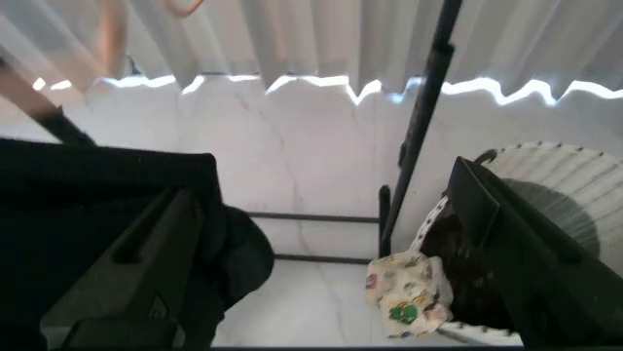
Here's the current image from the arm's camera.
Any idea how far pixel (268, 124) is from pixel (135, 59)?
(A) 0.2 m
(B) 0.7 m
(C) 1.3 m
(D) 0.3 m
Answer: B
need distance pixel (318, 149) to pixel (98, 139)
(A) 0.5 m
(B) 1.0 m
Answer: B
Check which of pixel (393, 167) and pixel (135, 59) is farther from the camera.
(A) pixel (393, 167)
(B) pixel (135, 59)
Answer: B
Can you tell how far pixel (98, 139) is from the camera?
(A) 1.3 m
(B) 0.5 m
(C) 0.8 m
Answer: A
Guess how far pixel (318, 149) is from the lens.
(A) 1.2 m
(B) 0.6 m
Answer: A
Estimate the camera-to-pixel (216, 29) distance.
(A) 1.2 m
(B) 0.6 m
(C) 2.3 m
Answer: A
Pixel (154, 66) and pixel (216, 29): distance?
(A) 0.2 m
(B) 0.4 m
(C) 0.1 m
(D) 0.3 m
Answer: B
